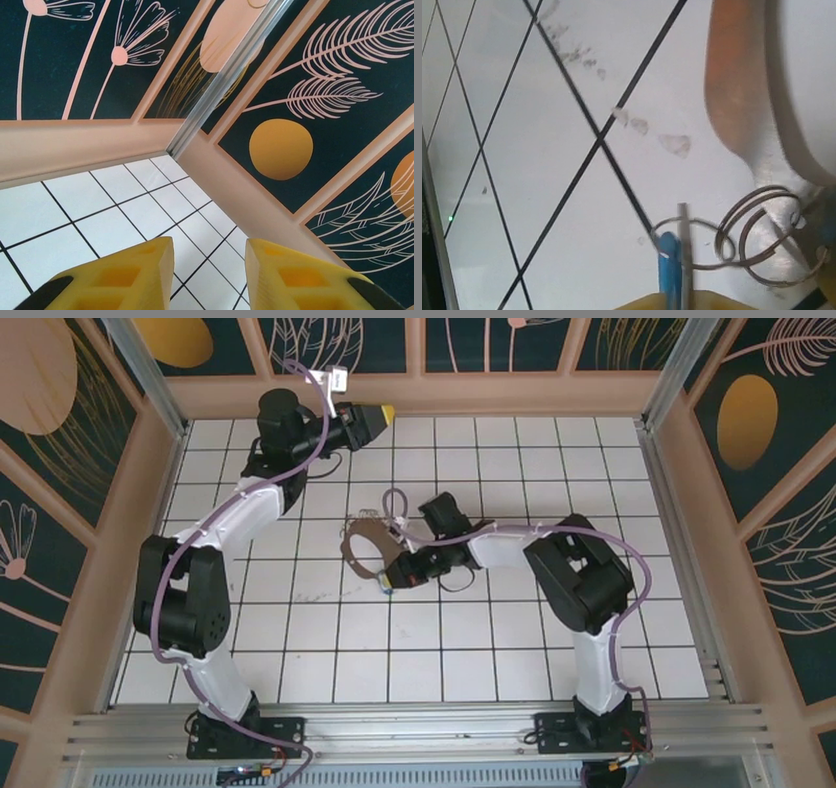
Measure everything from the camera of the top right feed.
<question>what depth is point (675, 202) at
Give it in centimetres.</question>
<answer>Roughly 13.6 cm.</answer>
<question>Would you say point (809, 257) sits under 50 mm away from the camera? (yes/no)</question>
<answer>no</answer>
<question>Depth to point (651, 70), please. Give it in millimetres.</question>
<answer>151 mm, roughly.</answer>
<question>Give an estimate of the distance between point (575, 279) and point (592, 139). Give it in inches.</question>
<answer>About 2.4 in, straight-line.</answer>
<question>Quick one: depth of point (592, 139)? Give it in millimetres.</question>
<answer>Roughly 179 mm from the viewpoint.</answer>
